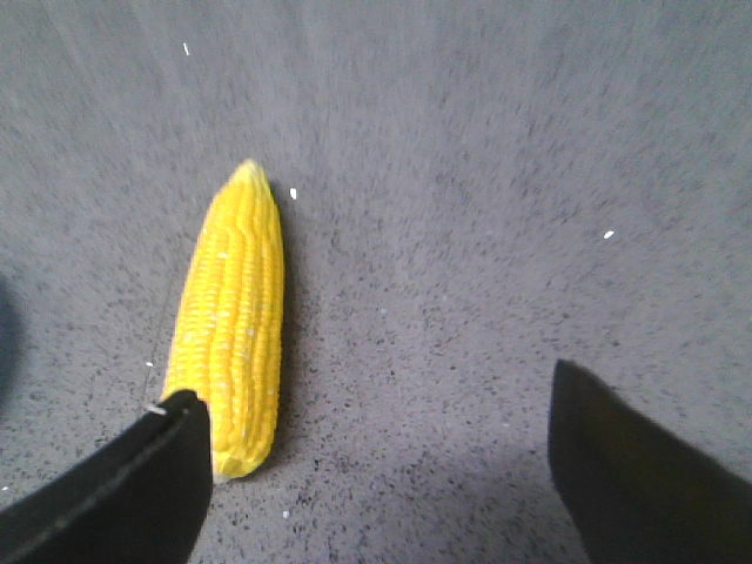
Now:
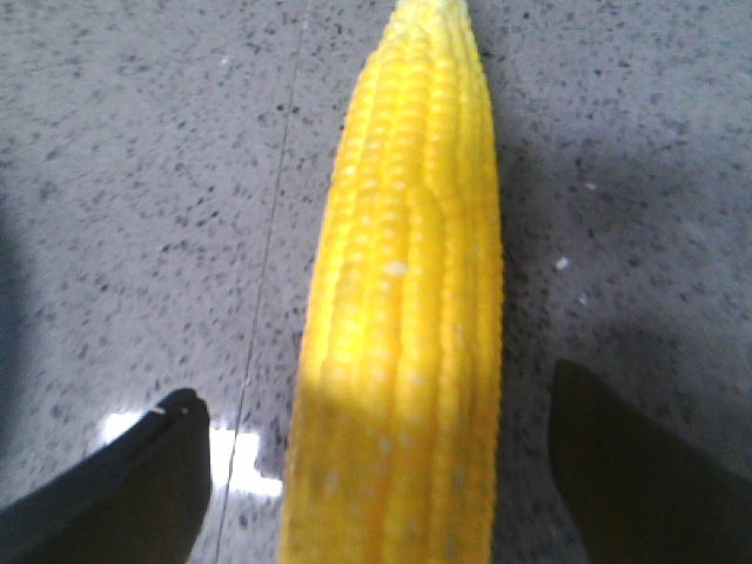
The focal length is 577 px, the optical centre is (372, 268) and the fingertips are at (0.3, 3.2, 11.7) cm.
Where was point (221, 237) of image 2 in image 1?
[142, 295]
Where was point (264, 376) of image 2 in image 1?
[163, 358]
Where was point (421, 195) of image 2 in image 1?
[234, 229]
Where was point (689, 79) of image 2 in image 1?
[381, 203]
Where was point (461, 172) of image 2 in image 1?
[255, 223]
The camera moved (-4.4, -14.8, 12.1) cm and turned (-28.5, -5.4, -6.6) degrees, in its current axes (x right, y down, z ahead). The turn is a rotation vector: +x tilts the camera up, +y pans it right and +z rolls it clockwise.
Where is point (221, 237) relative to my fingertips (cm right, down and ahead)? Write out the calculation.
Same point in image 1: (142, 295)
Lens distortion: small
Corrected for the turn = (142, 295) rotated by (28.5, 5.4, 6.6) degrees = (197, -34)
Shift in y = -34 − 237 = -271 px
Pixels from centre = -34 − 268 = -302 px
Depth = (focal length × move down − pixels from centre × move ahead) / shift = (577 × (-14.8) − (-302) × 12.1) / (-271) = (-8539.6 − (-3654.2)) / (-271) = -4885.4 / (-271) = 18.0 cm
Right of the camera = (x − centre x) × depth / focal length = (221 − 372) × 18.0 / 577 = -4.7 cm
Down from the camera = (y − centre y) × depth / focal length = (237 − 268) × 18.0 / 577 = -1.0 cm
Offset = (right, down, depth) − fingertips = (-4.7, -1.0, 18.0) − (0.3, 3.2, 11.7) = (-5.0, -4.2, 6.3) cm
If I closed now, would that point be between the fingertips? no
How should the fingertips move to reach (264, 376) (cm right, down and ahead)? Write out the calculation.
Same point in image 1: (163, 358)
Lens distortion: small
Corrected for the turn = (163, 358) rotated by (28.5, 5.4, 6.6) degrees = (221, 41)
Shift in y = 41 − 376 = -335 px
Pixels from centre = 41 − 268 = -227 px
Depth = (focal length × move down − pixels from centre × move ahead) / shift = (577 × (-14.8) − (-227) × 12.1) / (-335) = (-8539.6 − (-2746.7)) / (-335) = -5792.9 / (-335) = 17.3 cm
Right of the camera = (x − centre x) × depth / focal length = (264 − 372) × 17.3 / 577 = -3.2 cm
Down from the camera = (y − centre y) × depth / focal length = (376 − 268) × 17.3 / 577 = 3.2 cm
Offset = (right, down, depth) − fingertips = (-3.2, 3.2, 17.3) − (0.3, 3.2, 11.7) = (-3.5, 0.0, 5.6) cm
If I closed now, would that point be between the fingertips? no
